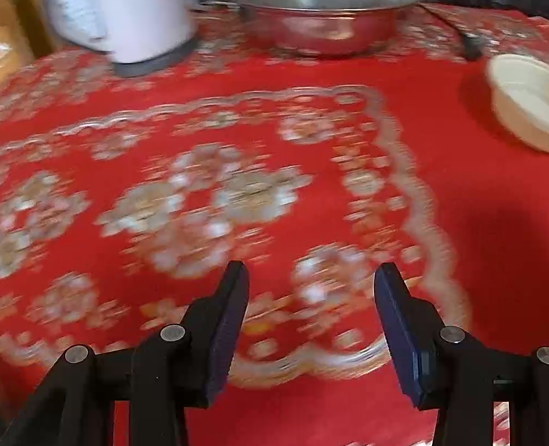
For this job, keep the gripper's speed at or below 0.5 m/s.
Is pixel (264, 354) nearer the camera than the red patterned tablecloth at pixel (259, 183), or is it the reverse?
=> pixel (264, 354)
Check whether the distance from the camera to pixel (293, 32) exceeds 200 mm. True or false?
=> true
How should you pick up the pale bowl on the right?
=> Grip it gently by the rim so it isn't crushed or tipped over.
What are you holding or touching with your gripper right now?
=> Nothing appears to be held; there is only the tablecloth in view between the fingers.
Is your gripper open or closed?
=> It is open.
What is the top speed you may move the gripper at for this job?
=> The top speed for this job is 0.5 m/s.
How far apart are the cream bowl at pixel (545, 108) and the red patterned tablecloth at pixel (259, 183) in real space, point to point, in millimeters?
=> 348
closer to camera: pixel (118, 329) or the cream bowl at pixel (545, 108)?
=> pixel (118, 329)
